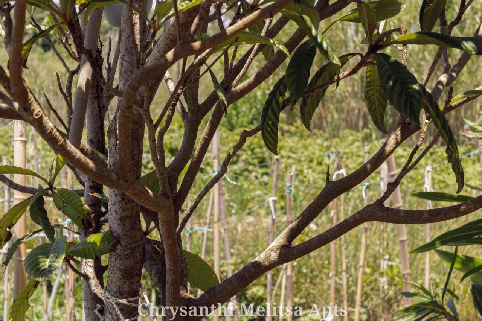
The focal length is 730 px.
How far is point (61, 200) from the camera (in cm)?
177.0
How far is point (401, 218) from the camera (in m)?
1.562
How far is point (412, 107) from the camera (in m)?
1.376
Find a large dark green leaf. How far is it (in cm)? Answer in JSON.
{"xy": [447, 137], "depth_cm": 140.0}
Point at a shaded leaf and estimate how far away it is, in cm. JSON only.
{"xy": [273, 115], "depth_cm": 157.5}
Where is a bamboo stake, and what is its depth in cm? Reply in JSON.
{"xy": [17, 200], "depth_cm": 300.3}
